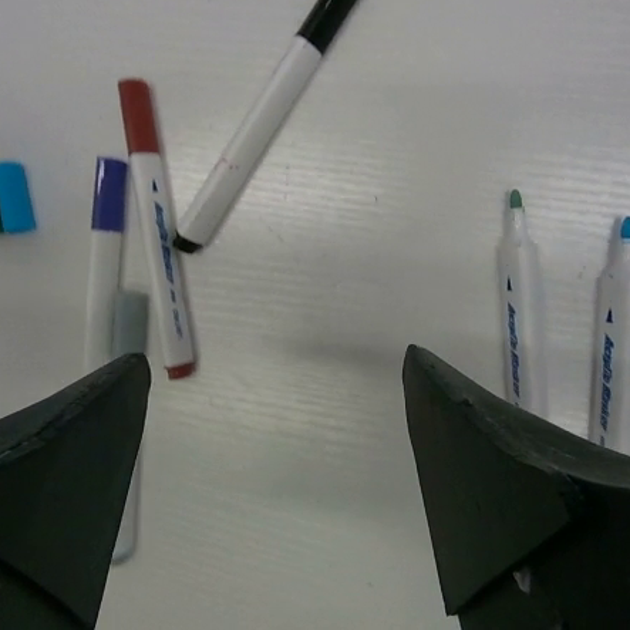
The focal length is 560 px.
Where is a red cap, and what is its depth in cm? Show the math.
Location: (138, 111)
Edges: (133, 79), (144, 152)
Size in the image = sqrt((144 - 133)^2 + (152 - 79)^2) = 74 px
True size ≈ 2.9 cm
Distance = focal length * true size / size in the image = 560 * 2.9 / 74 = 21.9 cm
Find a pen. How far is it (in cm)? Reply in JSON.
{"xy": [619, 317], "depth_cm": 18.7}
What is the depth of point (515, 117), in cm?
19.5
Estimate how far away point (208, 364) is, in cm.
23.1
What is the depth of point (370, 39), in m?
0.204
